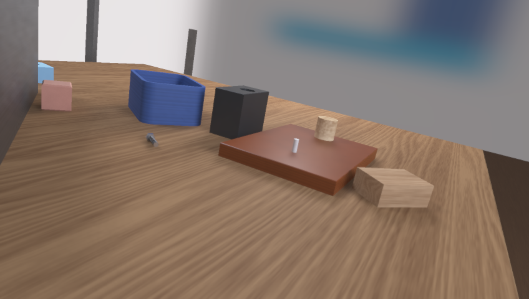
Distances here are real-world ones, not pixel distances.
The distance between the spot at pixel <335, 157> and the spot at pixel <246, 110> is 11.6 cm.
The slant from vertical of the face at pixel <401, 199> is 0 deg.
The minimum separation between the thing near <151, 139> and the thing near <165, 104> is 6.3 cm.
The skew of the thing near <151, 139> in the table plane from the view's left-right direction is 60 deg.
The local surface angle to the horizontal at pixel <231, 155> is 90 deg.
